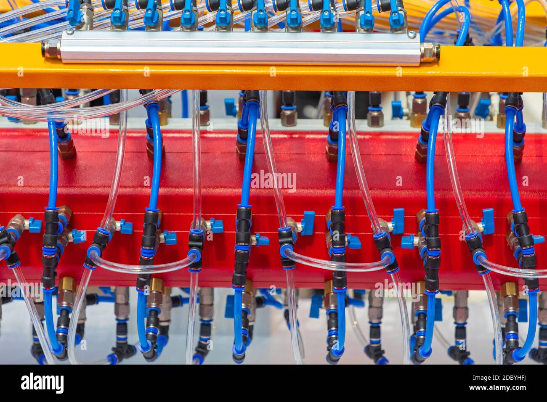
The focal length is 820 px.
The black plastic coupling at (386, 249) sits 30.9 inches from the camera.
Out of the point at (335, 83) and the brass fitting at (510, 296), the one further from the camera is the brass fitting at (510, 296).
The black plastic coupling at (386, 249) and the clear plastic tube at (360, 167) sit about 3.2 inches from each other.
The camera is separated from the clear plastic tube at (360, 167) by 30.7 inches.
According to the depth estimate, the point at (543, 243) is 32.4 inches from the camera.
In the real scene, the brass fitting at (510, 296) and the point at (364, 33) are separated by 13.0 inches, point to point.
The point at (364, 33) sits 27.7 inches from the camera.
